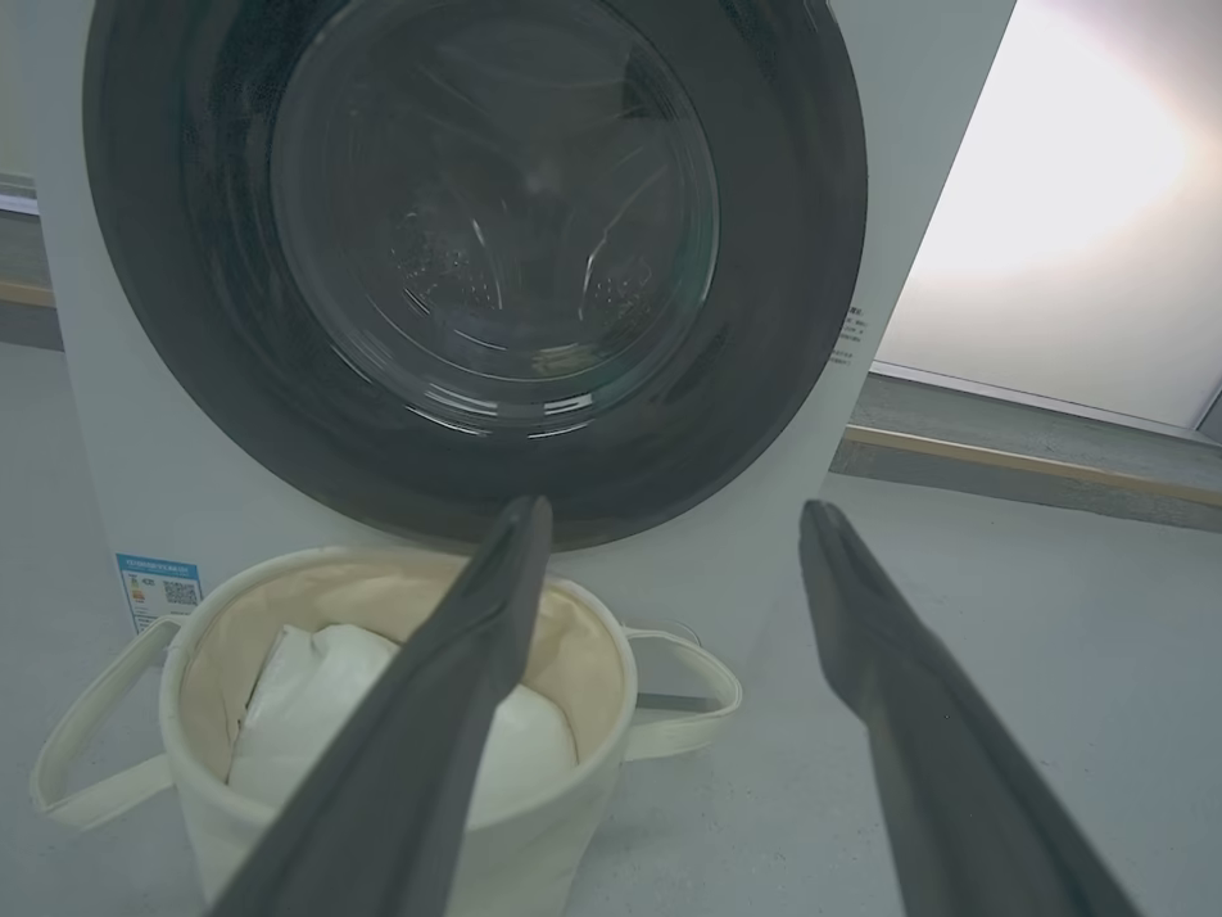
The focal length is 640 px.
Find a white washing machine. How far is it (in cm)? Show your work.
Pixel: (480, 245)
Opposite edges: (63, 331), (881, 331)
Size in pixels = 881 - 63 = 818 px
True size ≈ 59.4 cm
Depth = focal length * true size / size in pixels = 640 * 59.4 / 818 = 46.5 cm
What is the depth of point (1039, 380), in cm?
170.7
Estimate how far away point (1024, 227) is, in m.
1.486
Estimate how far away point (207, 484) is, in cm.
50.5
